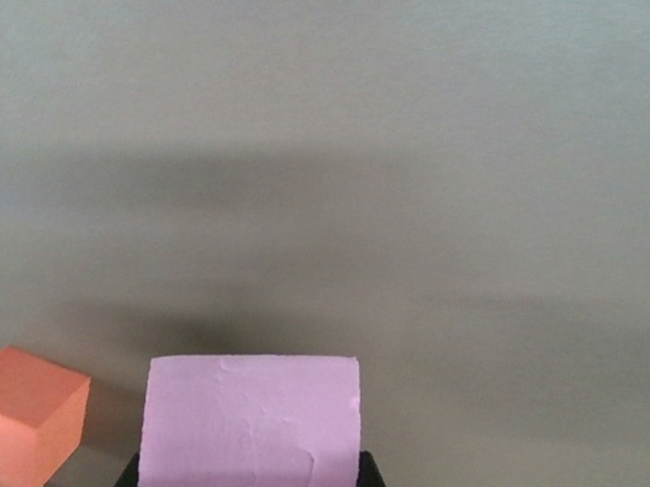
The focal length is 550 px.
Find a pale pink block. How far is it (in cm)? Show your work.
Pixel: (250, 449)
Endpoints: (141, 450), (357, 449)
Size in the image = √((357 − 141)² + (450 − 449)²) = 216 px
True size ≈ 5.6 cm
Distance from the camera = focal length × true size / size in the image = 550 × 5.6 / 216 = 14.3 cm
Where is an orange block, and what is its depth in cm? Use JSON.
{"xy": [12, 414], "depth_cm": 30.6}
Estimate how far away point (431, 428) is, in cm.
32.0
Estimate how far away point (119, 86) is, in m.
0.287
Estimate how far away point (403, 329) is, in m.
0.302
